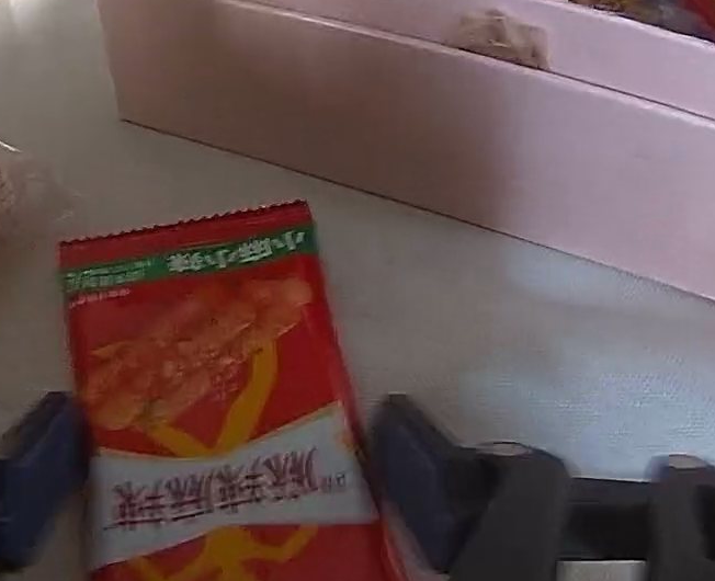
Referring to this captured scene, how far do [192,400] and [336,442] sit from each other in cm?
2.5

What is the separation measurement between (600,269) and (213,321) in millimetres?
101

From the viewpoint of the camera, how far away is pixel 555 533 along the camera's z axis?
80mm

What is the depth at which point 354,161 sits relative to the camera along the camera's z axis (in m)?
0.204

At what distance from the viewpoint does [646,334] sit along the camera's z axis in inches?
7.24

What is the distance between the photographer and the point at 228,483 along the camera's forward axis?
0.409 feet

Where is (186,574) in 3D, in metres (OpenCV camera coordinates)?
(-0.024, 0.043, 0.116)

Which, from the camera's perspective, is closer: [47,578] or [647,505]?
[647,505]

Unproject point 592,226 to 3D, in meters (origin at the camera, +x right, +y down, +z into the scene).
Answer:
(0.056, -0.014, 0.188)

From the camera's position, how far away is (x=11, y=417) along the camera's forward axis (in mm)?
163

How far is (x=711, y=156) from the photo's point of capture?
0.161 meters

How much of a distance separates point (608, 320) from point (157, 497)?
0.112 metres

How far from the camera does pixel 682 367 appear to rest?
0.584ft

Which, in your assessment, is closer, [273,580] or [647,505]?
[647,505]

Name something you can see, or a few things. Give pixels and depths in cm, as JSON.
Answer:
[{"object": "red snack packet", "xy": [214, 400], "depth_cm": 13.3}]

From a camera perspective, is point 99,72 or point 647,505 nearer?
point 647,505

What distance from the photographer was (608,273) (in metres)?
0.195

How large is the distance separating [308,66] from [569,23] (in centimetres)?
6.4
